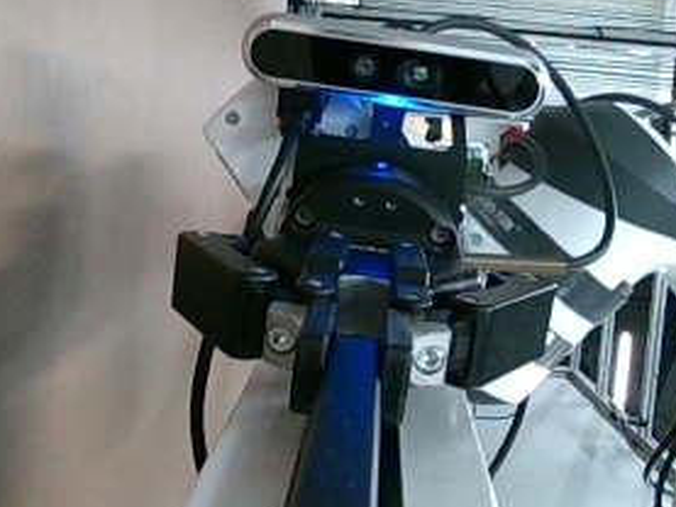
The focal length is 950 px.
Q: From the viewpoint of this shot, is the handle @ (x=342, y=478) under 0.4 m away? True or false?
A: True
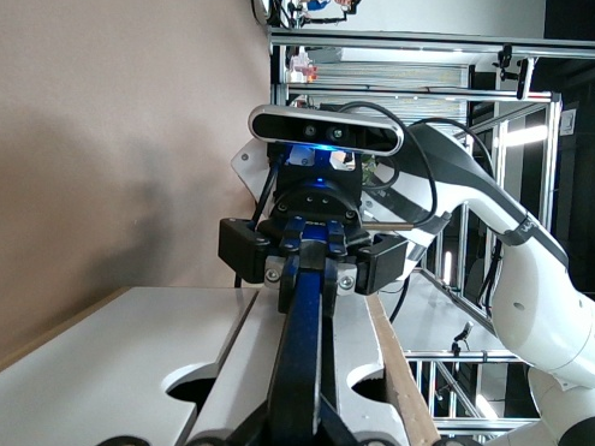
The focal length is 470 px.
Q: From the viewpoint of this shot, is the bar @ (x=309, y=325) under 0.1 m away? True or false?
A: False
